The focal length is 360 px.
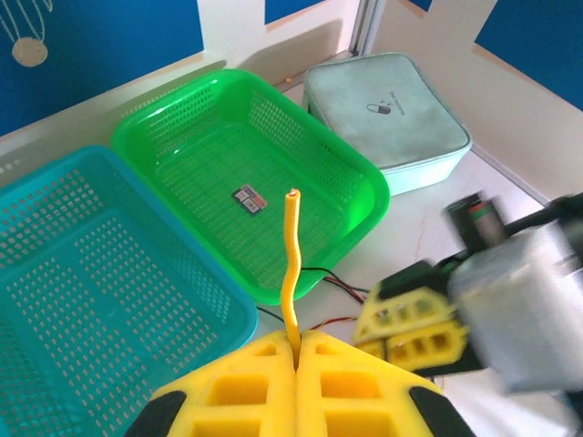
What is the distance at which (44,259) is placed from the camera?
0.509 m

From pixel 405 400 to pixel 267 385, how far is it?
2.7cm

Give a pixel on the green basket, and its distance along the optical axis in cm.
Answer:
(228, 137), 64.6 cm

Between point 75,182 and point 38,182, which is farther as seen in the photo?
point 75,182

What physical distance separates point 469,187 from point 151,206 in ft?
1.753

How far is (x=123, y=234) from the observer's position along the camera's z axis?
539 millimetres

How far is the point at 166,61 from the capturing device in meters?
0.547

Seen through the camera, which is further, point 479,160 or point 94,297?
point 479,160

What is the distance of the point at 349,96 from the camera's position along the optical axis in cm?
60.8

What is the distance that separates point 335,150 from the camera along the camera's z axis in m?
0.544

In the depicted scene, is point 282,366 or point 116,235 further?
point 116,235

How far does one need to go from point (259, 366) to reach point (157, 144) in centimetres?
57.6

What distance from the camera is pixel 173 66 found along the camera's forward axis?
562 mm

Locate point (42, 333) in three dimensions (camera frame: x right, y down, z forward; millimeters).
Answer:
(-325, 150, 461)

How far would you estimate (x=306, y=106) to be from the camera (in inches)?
25.06

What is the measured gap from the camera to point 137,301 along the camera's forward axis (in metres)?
0.491

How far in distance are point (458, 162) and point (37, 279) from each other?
28.16 inches

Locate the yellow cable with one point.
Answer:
(290, 264)

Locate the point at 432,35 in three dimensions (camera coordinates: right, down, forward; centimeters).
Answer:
(27.9, -36.2, 70.6)
